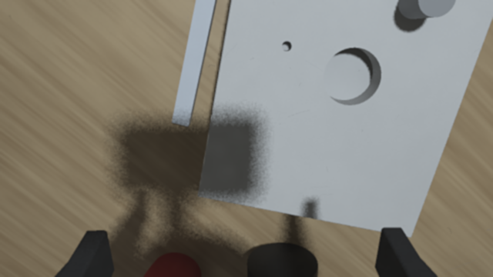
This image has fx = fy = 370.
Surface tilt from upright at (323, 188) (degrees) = 90°
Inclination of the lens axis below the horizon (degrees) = 73°
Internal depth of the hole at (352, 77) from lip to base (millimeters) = 16 millimeters
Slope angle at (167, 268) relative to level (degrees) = 86°
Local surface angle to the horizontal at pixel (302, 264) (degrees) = 90°
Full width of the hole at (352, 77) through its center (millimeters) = 31 millimeters
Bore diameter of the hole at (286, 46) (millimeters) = 5 millimeters
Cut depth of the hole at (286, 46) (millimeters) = 8 millimeters
